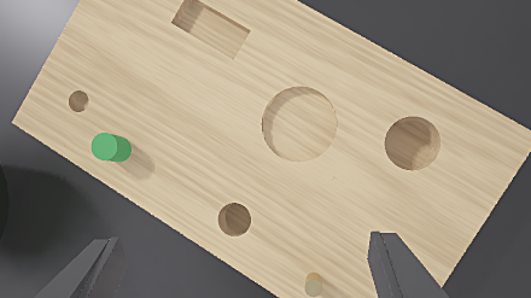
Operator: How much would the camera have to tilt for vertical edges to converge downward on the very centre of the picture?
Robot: 10 deg
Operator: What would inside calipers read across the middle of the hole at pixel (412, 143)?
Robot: 0.02m
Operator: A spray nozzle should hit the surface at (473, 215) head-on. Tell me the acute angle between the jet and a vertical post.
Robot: 0 deg
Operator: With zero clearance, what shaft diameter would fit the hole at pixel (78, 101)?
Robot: 0.01m
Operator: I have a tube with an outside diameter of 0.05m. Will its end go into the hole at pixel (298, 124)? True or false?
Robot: false
